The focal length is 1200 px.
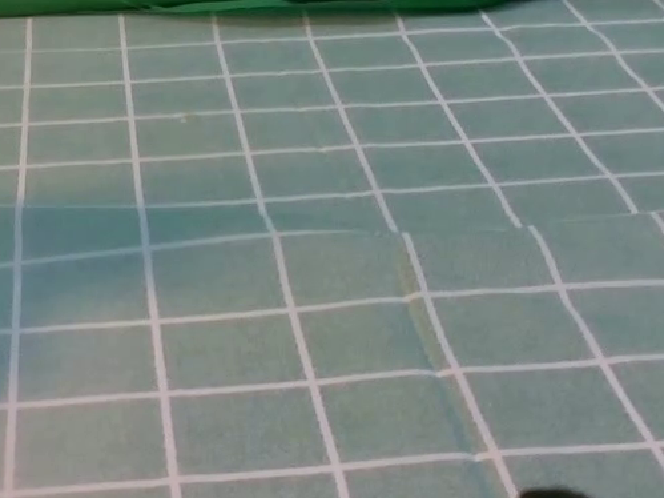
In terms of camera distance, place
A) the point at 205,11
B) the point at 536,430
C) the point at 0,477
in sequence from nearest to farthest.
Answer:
1. the point at 0,477
2. the point at 536,430
3. the point at 205,11

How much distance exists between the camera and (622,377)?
396mm

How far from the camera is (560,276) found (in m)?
0.441

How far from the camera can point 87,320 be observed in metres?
0.408

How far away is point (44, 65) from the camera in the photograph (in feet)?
1.872

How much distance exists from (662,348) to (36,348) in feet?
0.678

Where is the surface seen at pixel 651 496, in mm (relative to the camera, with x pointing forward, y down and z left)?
(353, 70, -90)

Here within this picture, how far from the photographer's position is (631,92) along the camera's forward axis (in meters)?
0.568

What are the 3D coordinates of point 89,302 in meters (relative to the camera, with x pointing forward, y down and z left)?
(0.415, 0.019, 0.084)

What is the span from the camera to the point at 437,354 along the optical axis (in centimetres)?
40.1

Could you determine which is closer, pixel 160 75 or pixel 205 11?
pixel 160 75

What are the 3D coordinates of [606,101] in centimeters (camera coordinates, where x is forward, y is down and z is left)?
(56.0, -6.6, -12.3)

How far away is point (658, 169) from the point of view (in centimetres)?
50.9

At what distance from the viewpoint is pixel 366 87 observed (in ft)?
1.846

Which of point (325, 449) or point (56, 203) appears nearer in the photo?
point (325, 449)

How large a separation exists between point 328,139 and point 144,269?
12.3 cm

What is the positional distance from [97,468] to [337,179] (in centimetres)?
18.5

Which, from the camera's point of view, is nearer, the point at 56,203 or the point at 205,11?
the point at 56,203

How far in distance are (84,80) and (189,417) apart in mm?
243

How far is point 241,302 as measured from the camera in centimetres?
41.9

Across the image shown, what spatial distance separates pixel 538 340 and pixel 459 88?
0.189 m

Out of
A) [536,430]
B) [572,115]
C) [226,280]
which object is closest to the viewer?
[536,430]

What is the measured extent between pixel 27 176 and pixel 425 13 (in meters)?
0.247
